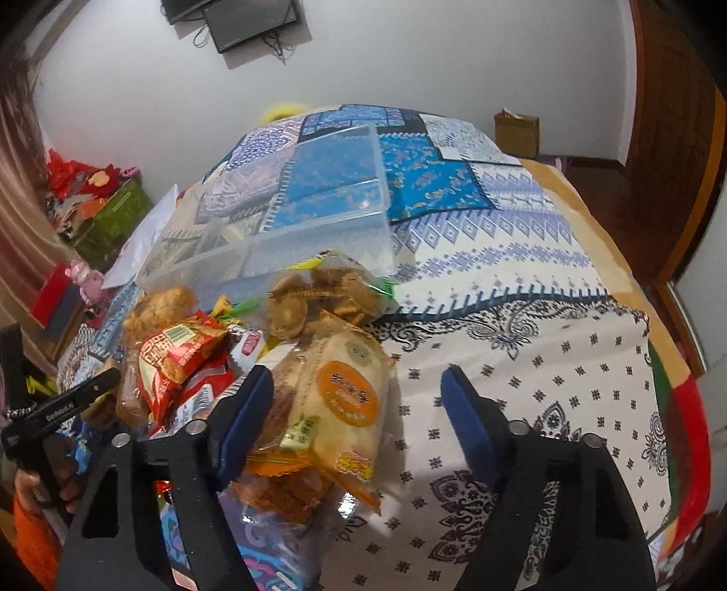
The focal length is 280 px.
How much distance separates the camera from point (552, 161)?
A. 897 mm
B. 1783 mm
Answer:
A. 897 mm
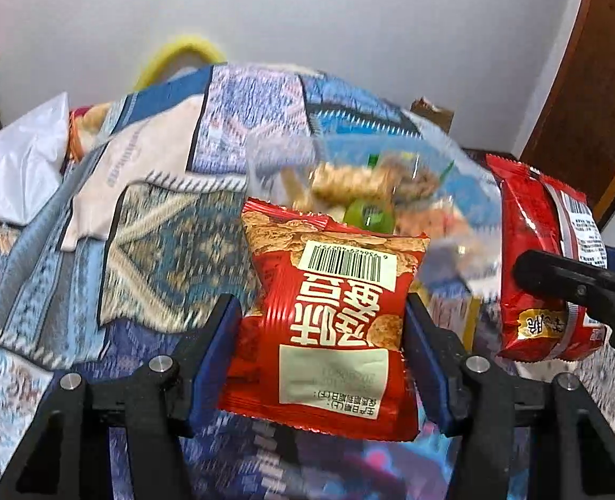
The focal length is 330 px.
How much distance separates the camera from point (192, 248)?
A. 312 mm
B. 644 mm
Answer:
A. 312 mm
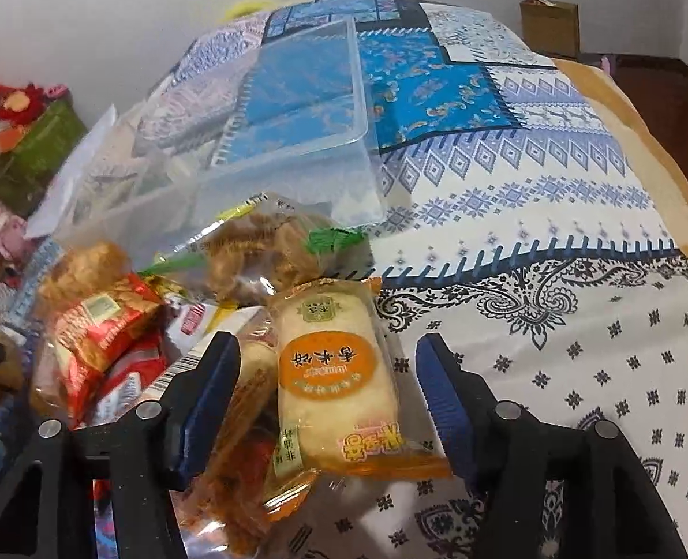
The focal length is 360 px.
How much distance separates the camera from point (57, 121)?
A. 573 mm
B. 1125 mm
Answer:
B. 1125 mm
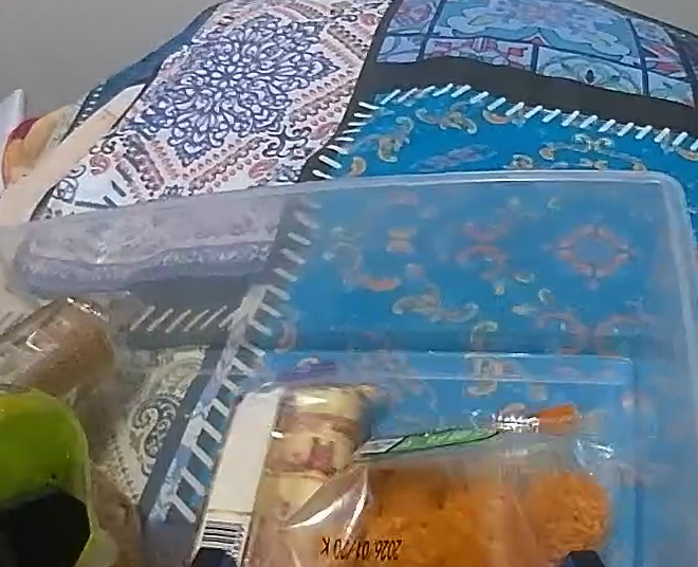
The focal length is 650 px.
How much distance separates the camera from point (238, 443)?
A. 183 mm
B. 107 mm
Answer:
A. 183 mm
